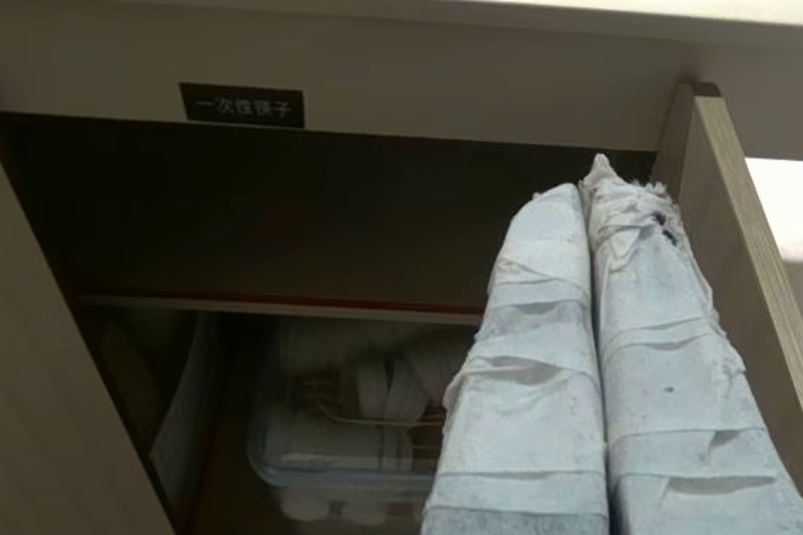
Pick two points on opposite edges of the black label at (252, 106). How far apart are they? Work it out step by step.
Actual size ≈ 6.9 cm
Opposite edges: (183, 102), (304, 110)
Apparent size = √((304 - 183)² + (110 - 102)²) = 121 px
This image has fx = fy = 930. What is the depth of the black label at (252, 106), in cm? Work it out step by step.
Distance = focal length × actual size / apparent size = 930 × 6.9 / 121 = 53.0 cm
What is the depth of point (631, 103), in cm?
52.5
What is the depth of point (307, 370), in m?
1.039
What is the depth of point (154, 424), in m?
1.010
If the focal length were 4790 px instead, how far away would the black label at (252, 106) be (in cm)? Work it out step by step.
Distance = focal length × actual size / apparent size = 4790 × 6.9 / 121 = 273.1 cm
